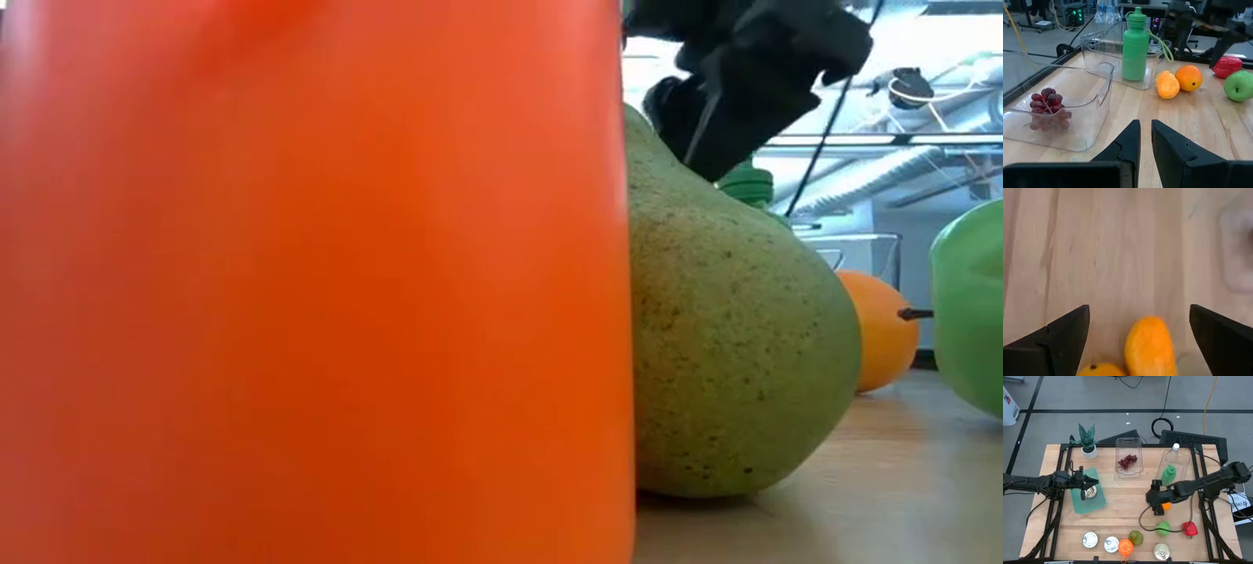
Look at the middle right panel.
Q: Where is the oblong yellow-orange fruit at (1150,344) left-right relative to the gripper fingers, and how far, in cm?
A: right 1.9 cm
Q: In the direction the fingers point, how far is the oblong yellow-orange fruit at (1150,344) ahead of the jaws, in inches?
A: 2.0 in
